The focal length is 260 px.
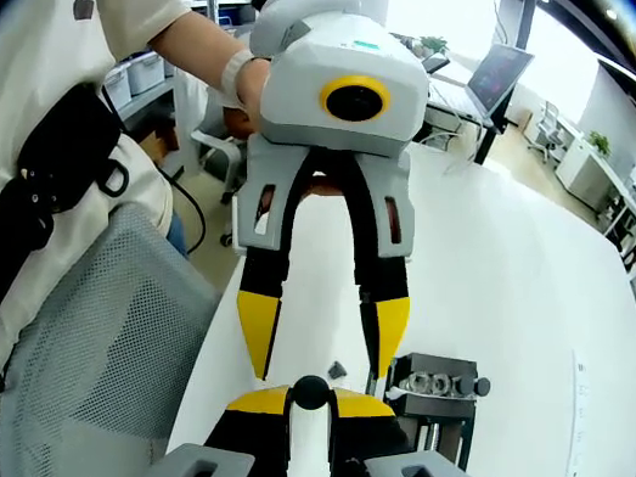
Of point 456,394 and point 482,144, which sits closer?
point 456,394

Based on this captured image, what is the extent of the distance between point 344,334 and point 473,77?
92.3 cm

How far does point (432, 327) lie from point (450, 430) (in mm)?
128

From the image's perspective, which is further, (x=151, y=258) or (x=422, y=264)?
(x=422, y=264)

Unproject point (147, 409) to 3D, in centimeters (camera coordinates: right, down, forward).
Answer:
(-18.6, 18.3, 18.9)

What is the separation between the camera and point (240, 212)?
4.93 inches

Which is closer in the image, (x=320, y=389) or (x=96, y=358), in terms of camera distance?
(x=320, y=389)

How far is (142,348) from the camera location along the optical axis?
0.20m

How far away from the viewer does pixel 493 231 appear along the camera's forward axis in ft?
1.31

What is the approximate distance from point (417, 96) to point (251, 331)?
0.13 metres

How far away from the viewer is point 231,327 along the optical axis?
0.26 metres

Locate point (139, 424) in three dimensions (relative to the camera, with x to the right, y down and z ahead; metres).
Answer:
(-0.196, 0.199, 0.175)

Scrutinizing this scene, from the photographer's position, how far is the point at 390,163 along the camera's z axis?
0.14m

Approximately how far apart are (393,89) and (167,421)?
1.184 ft

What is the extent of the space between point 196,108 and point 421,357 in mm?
1066

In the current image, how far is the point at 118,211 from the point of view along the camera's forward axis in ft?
0.59

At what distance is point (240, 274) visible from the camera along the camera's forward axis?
30.8 cm

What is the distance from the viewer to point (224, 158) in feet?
3.21

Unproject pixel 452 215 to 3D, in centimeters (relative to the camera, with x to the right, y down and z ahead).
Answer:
(23.9, -4.4, 41.1)

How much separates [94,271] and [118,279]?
2.7cm

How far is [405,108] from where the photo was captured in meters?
0.09

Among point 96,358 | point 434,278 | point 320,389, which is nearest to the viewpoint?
point 320,389

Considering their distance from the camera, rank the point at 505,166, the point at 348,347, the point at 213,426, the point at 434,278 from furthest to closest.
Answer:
the point at 505,166
the point at 434,278
the point at 348,347
the point at 213,426
